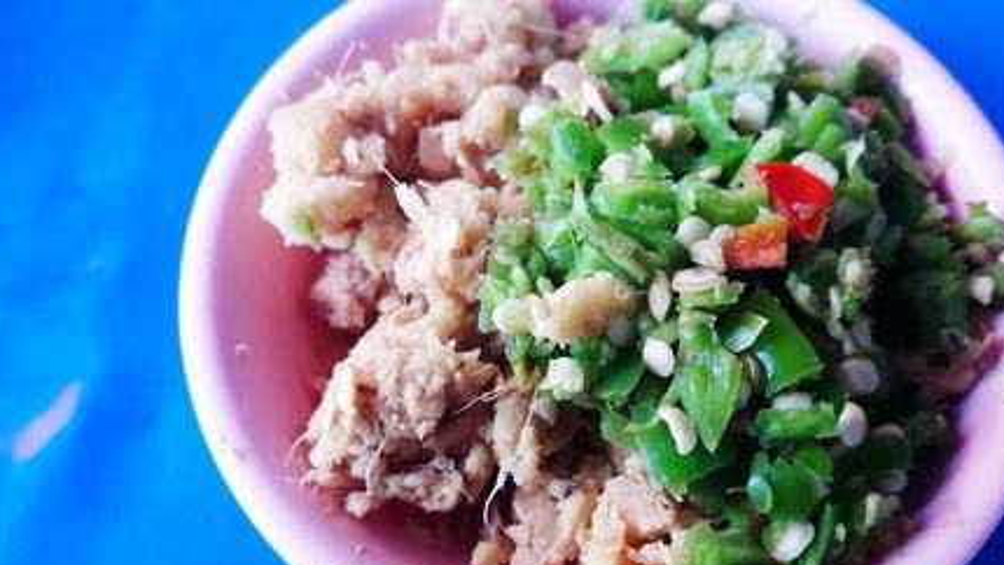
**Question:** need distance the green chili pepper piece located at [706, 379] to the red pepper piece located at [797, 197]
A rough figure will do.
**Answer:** approx. 2 cm

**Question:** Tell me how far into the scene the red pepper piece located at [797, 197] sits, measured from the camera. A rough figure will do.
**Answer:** approx. 17 cm

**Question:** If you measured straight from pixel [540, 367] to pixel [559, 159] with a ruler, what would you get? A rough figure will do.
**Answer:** approx. 2 cm

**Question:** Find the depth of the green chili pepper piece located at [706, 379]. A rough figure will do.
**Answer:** approx. 16 cm

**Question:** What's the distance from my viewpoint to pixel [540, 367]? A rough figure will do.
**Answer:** approx. 17 cm

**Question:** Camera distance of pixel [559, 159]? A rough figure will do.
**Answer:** approx. 17 cm

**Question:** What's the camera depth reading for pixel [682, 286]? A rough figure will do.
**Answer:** approx. 16 cm

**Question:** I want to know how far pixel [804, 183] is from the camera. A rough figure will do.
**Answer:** approx. 17 cm

